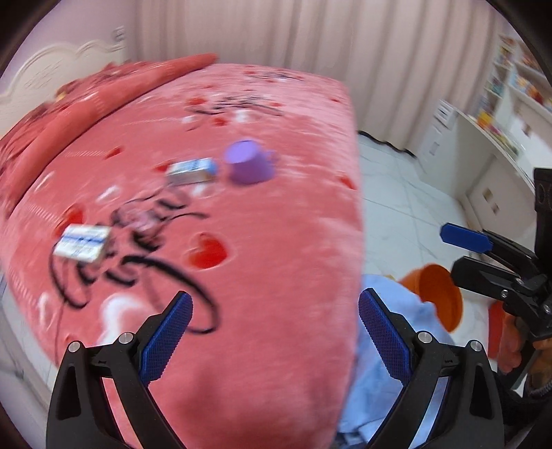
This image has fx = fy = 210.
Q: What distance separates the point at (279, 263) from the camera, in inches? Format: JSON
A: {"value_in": 10.2}
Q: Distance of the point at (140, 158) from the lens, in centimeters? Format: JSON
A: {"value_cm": 37.7}
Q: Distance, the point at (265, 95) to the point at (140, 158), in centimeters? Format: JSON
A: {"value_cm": 53.2}
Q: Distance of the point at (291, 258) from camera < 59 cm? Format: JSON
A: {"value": true}
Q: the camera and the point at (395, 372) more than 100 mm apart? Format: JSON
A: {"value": false}
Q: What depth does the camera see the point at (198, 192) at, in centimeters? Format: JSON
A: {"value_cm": 32.1}
